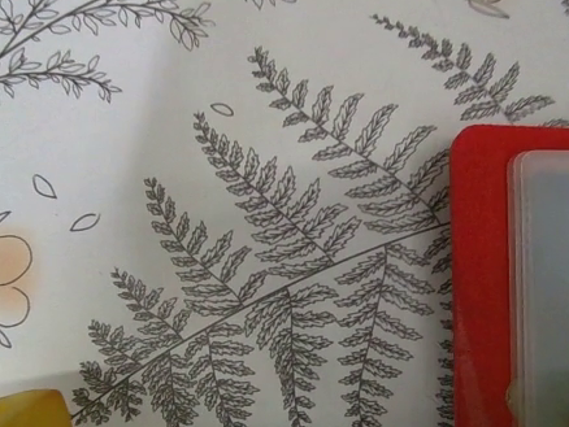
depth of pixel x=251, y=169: 113 mm
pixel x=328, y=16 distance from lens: 117 mm
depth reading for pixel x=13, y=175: 115 mm
